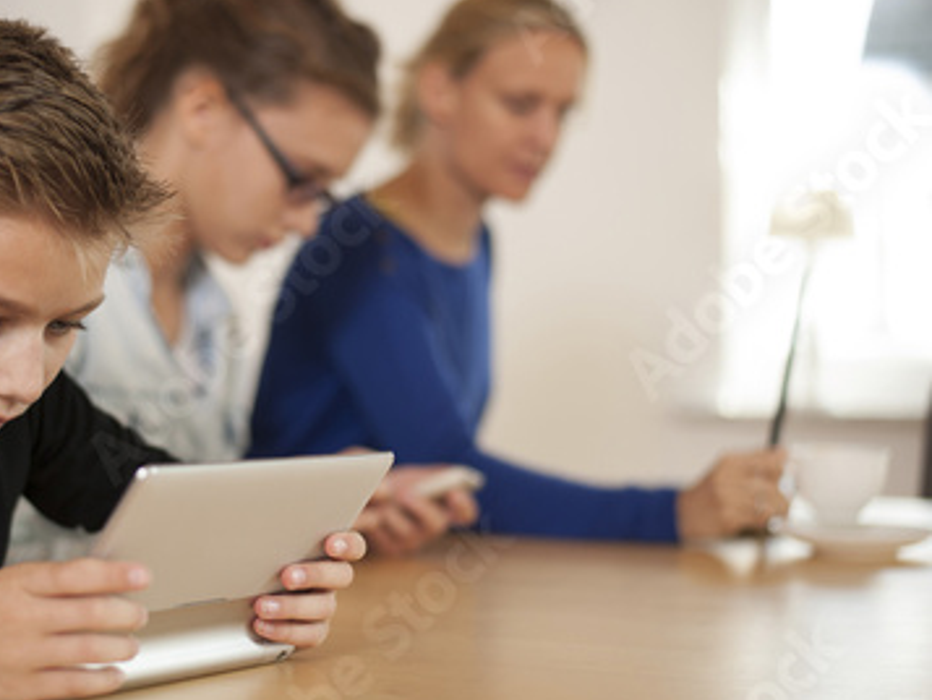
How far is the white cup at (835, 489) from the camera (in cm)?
173.2
